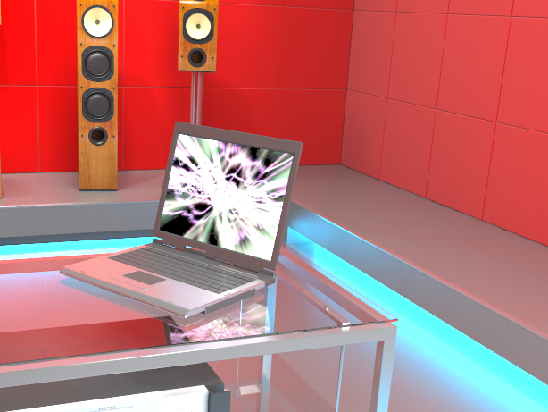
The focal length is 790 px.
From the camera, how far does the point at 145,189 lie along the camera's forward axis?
4.33 m

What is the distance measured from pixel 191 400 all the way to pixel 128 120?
3557 mm

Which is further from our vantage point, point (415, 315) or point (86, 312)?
point (415, 315)

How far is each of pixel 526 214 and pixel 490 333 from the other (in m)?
1.13

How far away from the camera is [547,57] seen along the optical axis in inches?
144

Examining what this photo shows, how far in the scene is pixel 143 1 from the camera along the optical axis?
462cm

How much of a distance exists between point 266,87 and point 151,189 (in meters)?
1.15

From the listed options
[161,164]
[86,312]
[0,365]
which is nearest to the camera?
[0,365]

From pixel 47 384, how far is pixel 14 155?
3.39 m

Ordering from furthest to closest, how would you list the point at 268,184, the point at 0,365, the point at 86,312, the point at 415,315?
the point at 415,315 > the point at 268,184 > the point at 86,312 > the point at 0,365

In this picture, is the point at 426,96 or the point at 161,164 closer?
the point at 426,96

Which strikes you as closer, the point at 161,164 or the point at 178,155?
the point at 178,155

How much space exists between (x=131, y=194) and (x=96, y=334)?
2.96m

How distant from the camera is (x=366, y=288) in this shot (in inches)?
147

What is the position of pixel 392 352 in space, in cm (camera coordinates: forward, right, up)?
(147, 22, -27)

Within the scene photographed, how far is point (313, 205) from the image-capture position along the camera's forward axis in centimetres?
422

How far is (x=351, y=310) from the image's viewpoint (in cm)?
149

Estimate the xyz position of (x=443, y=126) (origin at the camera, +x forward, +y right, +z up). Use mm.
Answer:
(4373, 915, 428)

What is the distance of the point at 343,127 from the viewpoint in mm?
5361

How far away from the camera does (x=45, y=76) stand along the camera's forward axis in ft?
14.7

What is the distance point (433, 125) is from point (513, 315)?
6.11ft

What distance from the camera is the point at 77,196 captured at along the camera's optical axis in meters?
4.10

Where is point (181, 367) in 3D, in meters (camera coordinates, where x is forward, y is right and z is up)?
(1.46, -0.17, -0.30)
